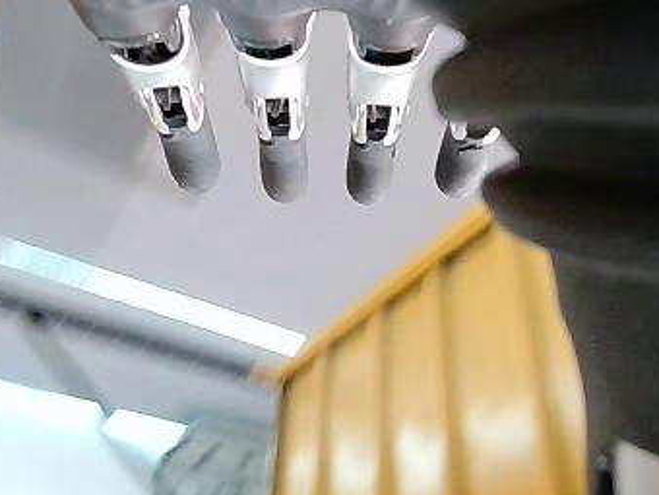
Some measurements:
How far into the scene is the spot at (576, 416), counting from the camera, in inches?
The spot at (576, 416) sits 11.2in from the camera.
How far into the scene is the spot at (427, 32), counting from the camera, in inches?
The spot at (427, 32) sits 5.1in from the camera.
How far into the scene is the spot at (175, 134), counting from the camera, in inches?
The spot at (175, 134) sits 6.0in from the camera.
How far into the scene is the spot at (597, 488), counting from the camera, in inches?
The spot at (597, 488) sits 2.7in from the camera.
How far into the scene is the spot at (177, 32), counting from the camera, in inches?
The spot at (177, 32) sits 4.6in from the camera.
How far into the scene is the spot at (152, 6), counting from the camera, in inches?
The spot at (152, 6) sits 4.0in from the camera.
